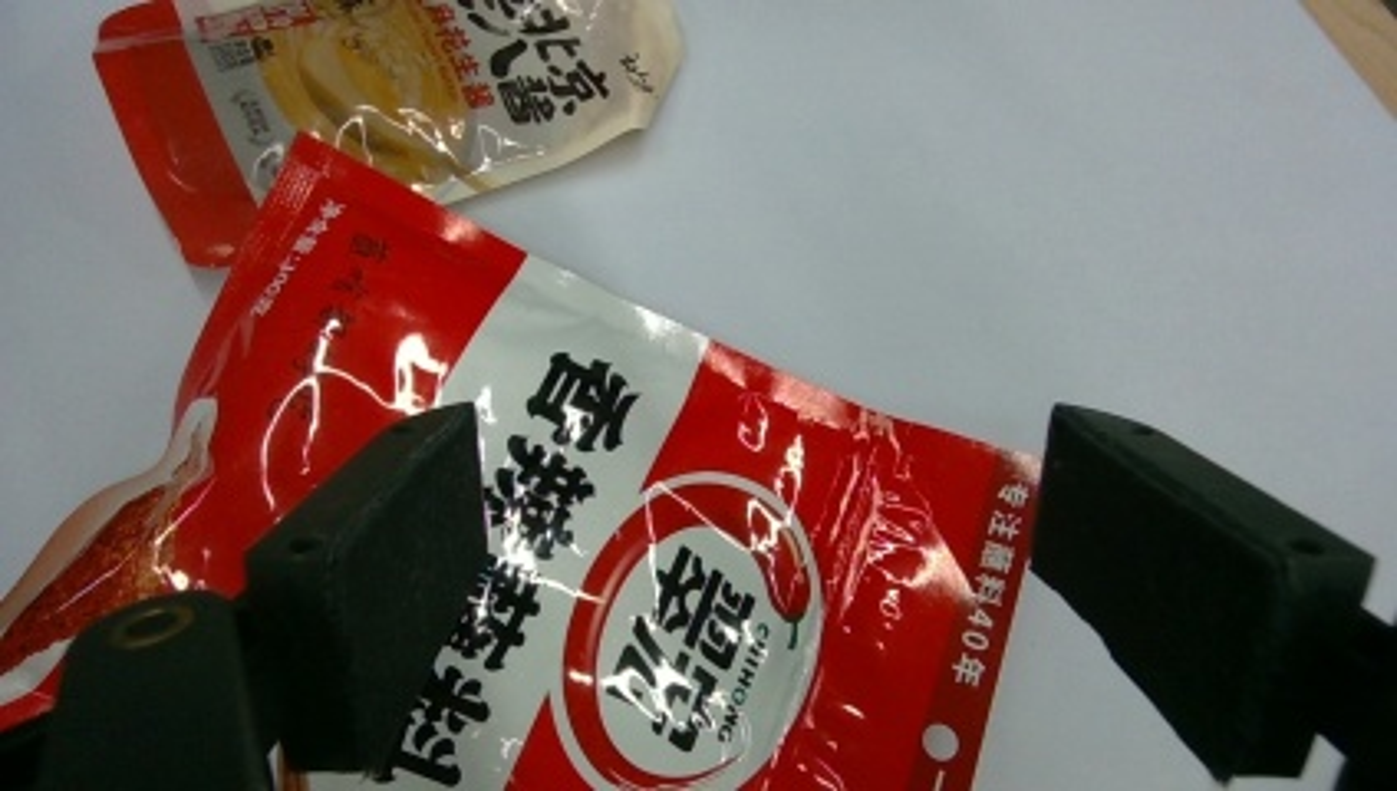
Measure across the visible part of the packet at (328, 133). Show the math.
Real size ≈ 13.2 cm
Edge pixels: (123, 133), (621, 133)
Size in pixels = 621 − 123 = 498 px
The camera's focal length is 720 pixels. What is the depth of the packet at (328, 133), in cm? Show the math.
Depth = focal length × real size / size in pixels = 720 × 13.2 / 498 = 19.1 cm
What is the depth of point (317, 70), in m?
0.195
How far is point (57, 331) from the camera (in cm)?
18.2
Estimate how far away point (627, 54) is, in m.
0.227
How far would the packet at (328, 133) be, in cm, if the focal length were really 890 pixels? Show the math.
Depth = focal length × real size / size in pixels = 890 × 13.2 / 498 = 23.6 cm
